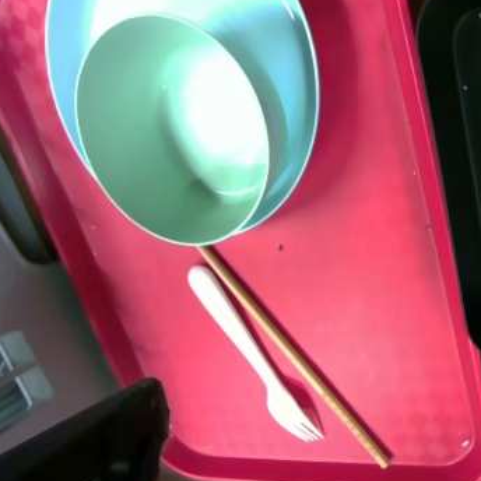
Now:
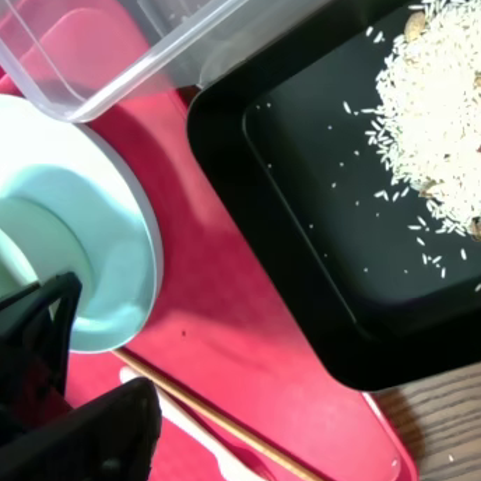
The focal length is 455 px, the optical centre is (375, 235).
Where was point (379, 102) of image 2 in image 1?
out of view
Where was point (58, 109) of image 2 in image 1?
out of view
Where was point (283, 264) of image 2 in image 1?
[455, 201]
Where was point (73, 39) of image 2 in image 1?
out of view
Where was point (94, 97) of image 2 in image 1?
out of view
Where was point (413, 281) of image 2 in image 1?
out of view
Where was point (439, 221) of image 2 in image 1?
out of view
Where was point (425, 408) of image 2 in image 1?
out of view
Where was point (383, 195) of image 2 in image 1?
out of view
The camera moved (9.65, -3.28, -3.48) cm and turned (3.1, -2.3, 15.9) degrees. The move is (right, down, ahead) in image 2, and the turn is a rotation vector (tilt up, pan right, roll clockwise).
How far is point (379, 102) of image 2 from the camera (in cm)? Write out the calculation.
In image 1: out of view, so can't triangulate
Estimated depth ≈ 23.8 cm
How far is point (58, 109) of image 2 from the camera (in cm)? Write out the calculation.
In image 1: out of view, so can't triangulate
Estimated depth ≈ 16.5 cm
